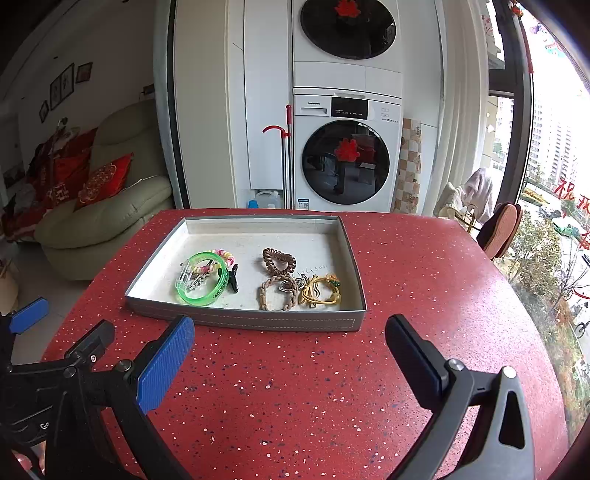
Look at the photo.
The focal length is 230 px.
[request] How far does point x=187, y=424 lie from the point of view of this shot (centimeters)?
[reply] about 14.8 centimeters
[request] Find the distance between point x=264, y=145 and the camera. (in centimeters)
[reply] about 117.6 centimeters
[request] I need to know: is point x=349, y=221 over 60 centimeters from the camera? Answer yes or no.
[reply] no
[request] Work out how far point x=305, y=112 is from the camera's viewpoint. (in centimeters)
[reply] about 101.4 centimeters
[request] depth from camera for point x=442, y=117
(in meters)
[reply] about 1.012 meters
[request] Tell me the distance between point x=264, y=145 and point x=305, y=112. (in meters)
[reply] about 0.303 meters
